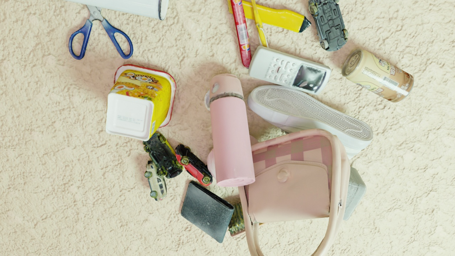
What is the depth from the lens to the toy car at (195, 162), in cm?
68.1
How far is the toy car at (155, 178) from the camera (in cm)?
70.1
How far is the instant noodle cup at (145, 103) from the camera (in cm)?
58.6
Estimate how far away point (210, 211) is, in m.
0.708
